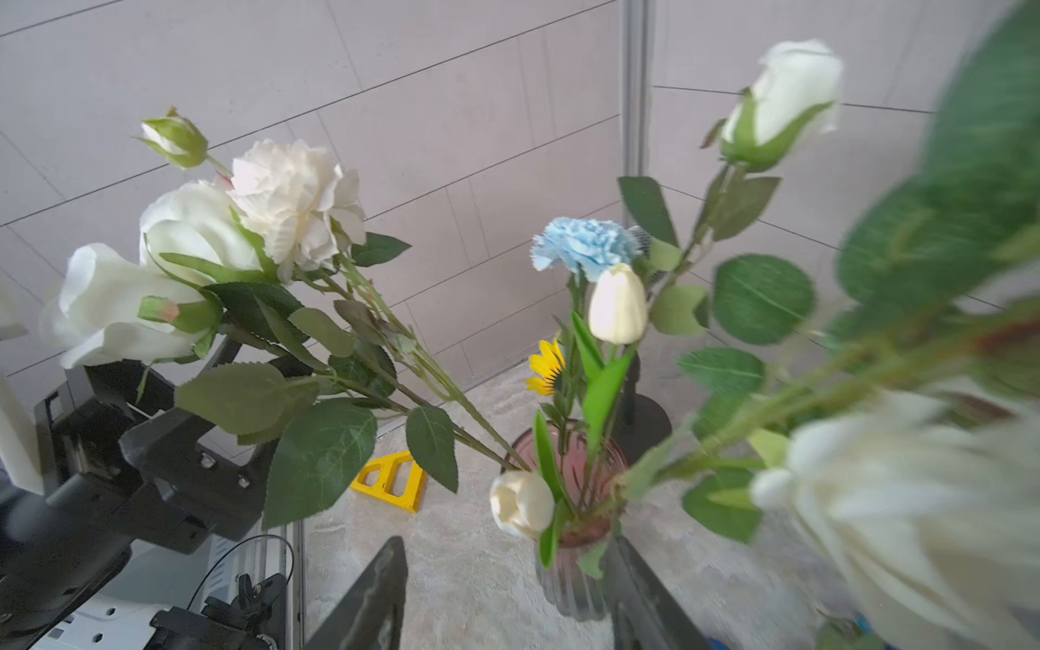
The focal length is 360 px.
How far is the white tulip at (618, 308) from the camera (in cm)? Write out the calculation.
Physical size: about 4.5 cm
Opposite edges: (618, 264), (618, 344)
Size in pixels = 344 - 264 = 80 px
Depth = focal length * physical size / size in pixels = 360 * 4.5 / 80 = 20.2 cm
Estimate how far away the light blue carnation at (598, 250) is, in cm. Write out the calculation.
Physical size: about 6.5 cm
Opposite edges: (534, 236), (634, 258)
Size in pixels = sqrt((634 - 534)^2 + (258 - 236)^2) = 102 px
Depth = focal length * physical size / size in pixels = 360 * 6.5 / 102 = 22.9 cm
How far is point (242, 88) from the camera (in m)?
0.41
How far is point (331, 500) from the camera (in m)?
0.18
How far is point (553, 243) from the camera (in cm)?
23.6
